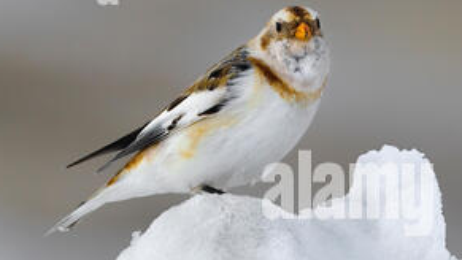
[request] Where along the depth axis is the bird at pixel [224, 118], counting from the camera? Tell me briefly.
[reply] Looks like 689 mm.
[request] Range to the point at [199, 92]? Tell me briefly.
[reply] Looks like 713 mm.
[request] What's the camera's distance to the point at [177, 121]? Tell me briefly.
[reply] Its depth is about 707 mm.
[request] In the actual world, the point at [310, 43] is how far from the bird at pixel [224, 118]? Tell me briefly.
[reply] I get 52 mm.
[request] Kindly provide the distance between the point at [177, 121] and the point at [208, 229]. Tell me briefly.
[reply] Close to 100 mm.
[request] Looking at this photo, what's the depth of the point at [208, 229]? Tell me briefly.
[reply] Roughly 623 mm from the viewpoint.
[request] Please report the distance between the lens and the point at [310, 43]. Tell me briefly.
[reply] The depth is 687 mm.
